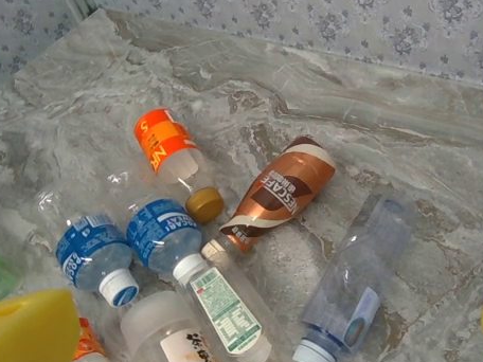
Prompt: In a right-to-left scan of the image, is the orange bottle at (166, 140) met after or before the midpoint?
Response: after

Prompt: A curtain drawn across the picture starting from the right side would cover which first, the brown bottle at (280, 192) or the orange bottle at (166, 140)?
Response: the brown bottle

